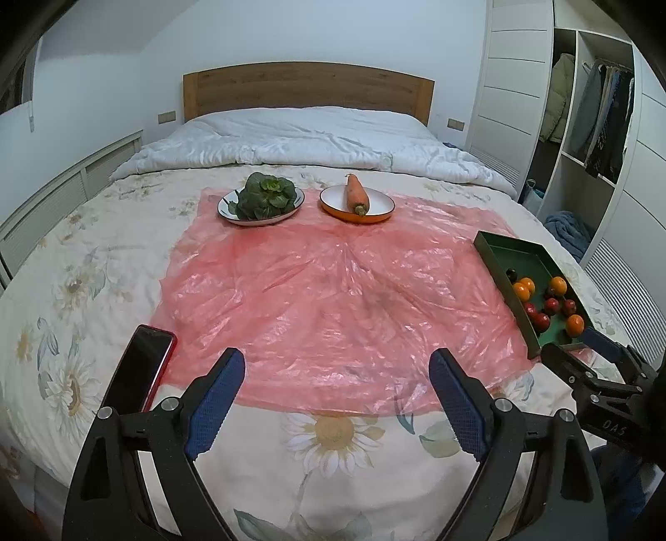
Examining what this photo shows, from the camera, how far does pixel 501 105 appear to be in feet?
4.174

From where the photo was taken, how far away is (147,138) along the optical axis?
1426 mm

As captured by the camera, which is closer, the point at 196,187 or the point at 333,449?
the point at 333,449

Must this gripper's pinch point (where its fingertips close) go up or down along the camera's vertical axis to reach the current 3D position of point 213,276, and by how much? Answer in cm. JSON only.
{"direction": "up", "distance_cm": 4.1}

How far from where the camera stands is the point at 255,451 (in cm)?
19.4

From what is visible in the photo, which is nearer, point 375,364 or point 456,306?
point 375,364

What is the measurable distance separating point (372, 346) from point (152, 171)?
1.014 meters

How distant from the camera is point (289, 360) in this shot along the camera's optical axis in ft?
0.890

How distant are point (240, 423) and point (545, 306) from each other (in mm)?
516

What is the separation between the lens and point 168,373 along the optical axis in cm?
23.7

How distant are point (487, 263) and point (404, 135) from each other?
1171 mm

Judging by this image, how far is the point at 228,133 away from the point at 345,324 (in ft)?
3.986

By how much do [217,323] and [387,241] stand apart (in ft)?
1.061

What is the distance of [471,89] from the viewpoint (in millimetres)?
1459

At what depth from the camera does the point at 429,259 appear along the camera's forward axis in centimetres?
42.1

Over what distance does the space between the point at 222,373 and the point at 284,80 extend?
1.900 meters

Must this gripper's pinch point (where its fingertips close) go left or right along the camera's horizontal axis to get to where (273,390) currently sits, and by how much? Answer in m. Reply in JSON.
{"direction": "left", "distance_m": 0.063}

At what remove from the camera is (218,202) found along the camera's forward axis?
1.778ft

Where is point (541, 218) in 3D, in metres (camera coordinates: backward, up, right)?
(-1.271, 0.425, 1.404)

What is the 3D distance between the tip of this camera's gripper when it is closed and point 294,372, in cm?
15.0

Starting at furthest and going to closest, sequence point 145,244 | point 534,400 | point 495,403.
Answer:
point 145,244
point 534,400
point 495,403

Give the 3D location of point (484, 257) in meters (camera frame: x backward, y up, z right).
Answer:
(-0.449, 0.046, 0.301)

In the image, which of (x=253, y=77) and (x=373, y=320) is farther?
(x=253, y=77)

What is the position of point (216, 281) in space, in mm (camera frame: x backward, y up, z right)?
(-340, -1, -169)

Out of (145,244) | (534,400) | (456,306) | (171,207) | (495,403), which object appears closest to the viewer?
(495,403)

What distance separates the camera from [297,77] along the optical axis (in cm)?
132.8

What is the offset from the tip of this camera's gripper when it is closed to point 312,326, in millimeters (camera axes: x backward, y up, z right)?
(-179, -21, -26)
